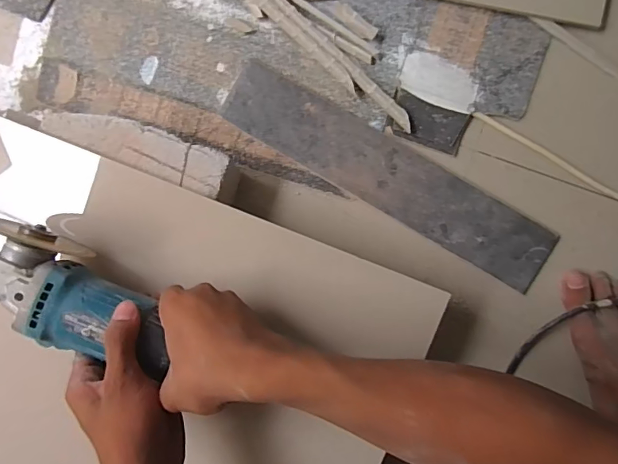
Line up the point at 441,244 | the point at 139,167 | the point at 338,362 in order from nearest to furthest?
the point at 338,362 → the point at 139,167 → the point at 441,244

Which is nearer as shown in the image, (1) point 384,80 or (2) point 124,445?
(2) point 124,445

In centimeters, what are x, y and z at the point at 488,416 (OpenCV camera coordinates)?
(11.6, 11.9, 28.9)

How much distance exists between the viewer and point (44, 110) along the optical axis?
0.53m

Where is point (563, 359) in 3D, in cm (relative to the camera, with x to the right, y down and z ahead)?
(35.4, 17.7, 61.7)

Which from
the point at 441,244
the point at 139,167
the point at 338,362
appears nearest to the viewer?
the point at 338,362

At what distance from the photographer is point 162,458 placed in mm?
355

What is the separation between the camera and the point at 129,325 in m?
0.36

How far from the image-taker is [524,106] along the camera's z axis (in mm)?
489

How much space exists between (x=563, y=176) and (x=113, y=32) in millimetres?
535

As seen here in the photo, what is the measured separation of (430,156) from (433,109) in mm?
51

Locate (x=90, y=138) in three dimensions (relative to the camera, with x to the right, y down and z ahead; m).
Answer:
(-0.222, -0.095, 0.459)

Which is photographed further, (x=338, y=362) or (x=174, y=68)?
(x=174, y=68)

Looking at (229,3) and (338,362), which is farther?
(229,3)

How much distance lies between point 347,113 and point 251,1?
0.16 meters

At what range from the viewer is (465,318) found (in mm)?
511

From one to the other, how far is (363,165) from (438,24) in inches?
6.80

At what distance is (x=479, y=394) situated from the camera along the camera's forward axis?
29.6 centimetres

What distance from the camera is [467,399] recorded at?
296mm

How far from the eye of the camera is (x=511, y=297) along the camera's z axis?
503 mm

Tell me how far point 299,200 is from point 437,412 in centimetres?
28.4

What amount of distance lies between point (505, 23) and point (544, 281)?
0.29 meters

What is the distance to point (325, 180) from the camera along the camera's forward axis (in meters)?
0.51
